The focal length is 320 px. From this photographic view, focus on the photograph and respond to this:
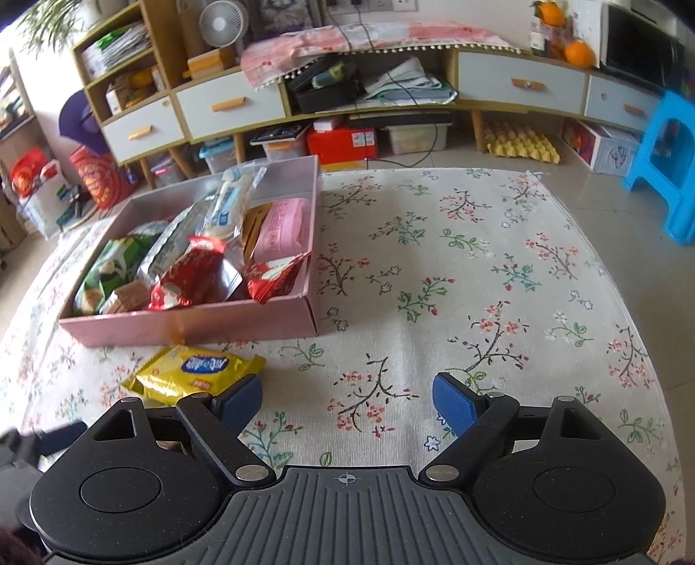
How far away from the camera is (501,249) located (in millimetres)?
264

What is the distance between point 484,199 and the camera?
313mm

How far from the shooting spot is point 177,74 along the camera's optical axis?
2.669 feet

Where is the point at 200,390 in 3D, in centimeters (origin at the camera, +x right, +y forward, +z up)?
(-8.8, 17.5, -5.4)

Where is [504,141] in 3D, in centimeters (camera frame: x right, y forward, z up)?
(56.8, 98.1, 57.7)

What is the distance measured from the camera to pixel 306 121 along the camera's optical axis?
3.215 feet

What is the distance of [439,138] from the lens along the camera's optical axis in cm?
97.5

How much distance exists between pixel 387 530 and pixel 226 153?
4.158 feet

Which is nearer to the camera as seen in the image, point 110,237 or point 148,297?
point 148,297

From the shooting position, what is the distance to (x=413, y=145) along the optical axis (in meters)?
1.001

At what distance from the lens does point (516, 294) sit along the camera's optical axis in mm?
231

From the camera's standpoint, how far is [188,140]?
97.4 centimetres

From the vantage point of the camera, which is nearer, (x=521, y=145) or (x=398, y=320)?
(x=398, y=320)

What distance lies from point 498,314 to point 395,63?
0.993 meters

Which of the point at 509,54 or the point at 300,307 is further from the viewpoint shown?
the point at 509,54

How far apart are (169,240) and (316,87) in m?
0.795

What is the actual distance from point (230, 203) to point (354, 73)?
0.849 meters

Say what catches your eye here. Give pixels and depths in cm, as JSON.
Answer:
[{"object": "yellow snack packet", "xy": [198, 370], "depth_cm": 19.1}]
